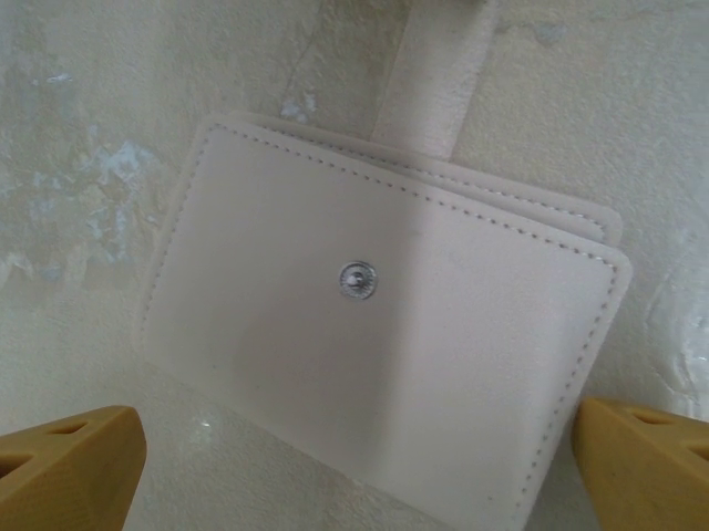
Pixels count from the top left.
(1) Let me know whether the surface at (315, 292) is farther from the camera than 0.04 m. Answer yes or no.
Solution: yes
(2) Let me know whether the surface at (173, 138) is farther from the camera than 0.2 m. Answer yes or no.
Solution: no
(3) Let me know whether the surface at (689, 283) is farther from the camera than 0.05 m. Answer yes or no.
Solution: yes
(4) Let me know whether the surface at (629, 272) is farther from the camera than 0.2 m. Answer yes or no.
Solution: no
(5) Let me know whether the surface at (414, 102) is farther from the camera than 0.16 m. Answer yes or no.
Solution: no
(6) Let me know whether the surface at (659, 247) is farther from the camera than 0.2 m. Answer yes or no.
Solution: no
